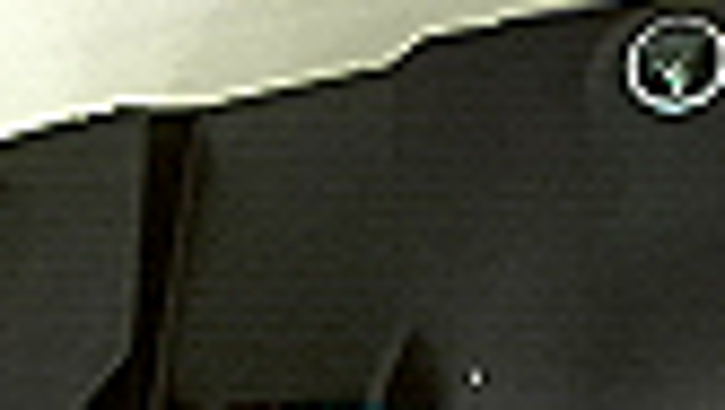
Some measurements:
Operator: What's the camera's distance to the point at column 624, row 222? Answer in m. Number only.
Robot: 0.415
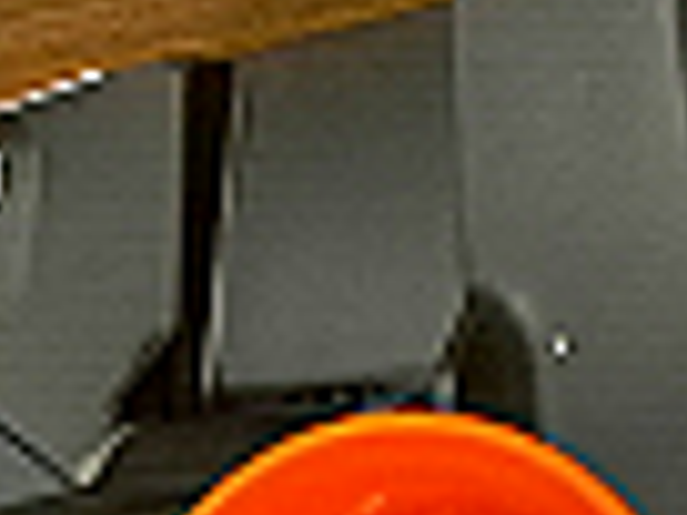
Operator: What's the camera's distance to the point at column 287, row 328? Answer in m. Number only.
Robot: 0.575
